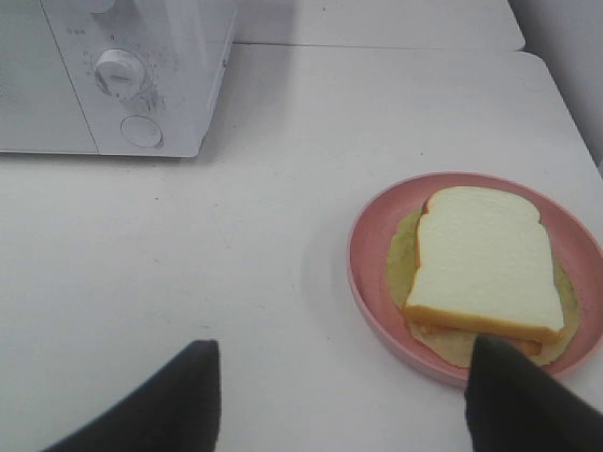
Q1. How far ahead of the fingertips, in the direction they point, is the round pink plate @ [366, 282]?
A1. 28.6 centimeters

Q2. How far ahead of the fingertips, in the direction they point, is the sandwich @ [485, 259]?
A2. 26.2 centimeters

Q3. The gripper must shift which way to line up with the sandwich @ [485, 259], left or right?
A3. right

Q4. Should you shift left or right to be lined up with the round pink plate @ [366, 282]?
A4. right

